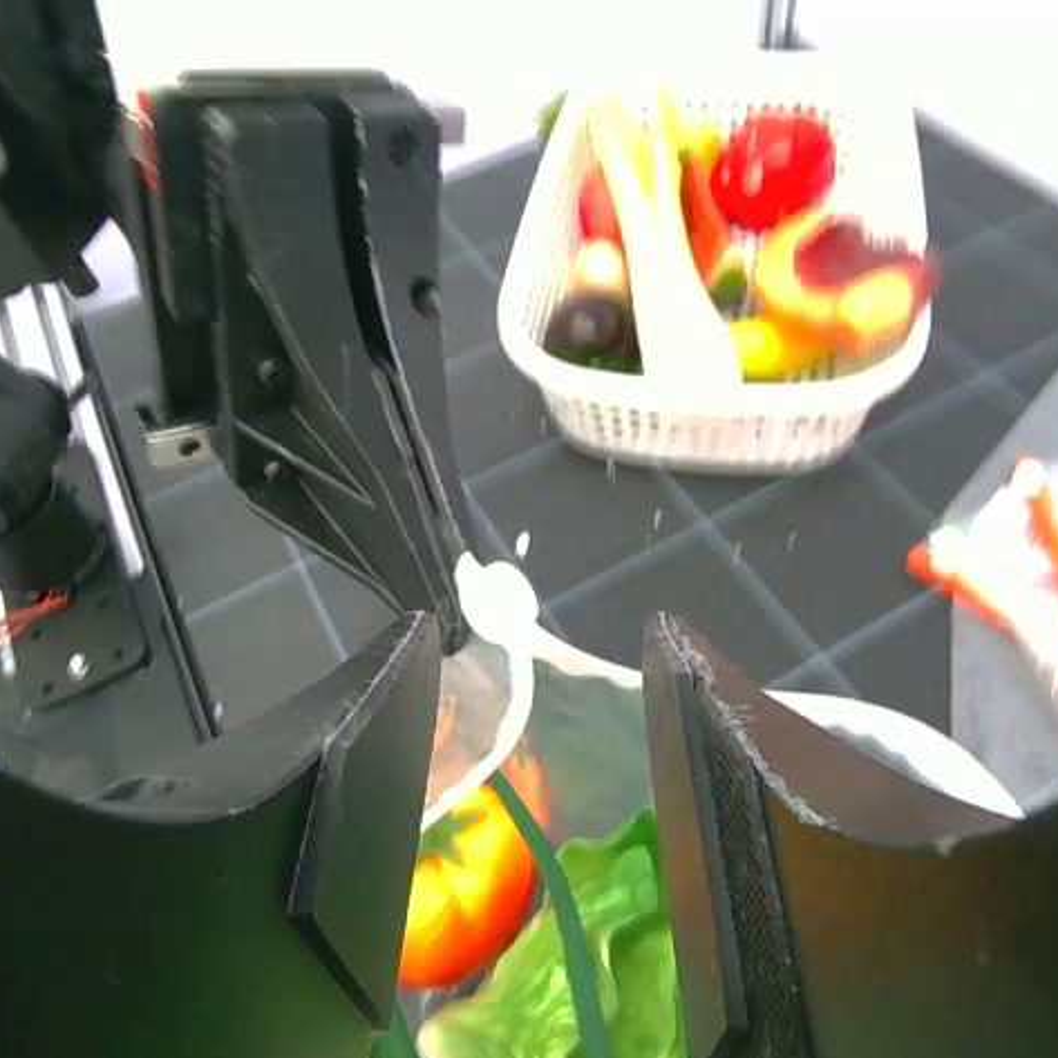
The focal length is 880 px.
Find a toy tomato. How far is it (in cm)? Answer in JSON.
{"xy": [777, 166], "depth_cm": 61.5}
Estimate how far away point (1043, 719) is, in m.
0.42
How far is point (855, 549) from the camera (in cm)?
48.7
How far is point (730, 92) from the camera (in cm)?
65.5
